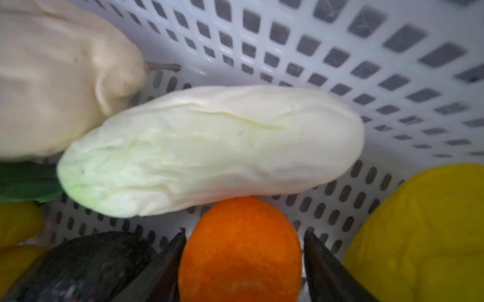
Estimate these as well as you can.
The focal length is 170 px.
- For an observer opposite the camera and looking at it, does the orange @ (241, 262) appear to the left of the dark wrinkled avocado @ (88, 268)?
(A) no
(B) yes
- (B) yes
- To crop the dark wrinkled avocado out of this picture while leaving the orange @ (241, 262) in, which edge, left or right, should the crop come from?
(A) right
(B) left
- (B) left
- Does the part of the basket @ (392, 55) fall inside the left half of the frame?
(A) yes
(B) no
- (B) no
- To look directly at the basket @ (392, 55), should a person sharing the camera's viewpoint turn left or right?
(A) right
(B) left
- (A) right
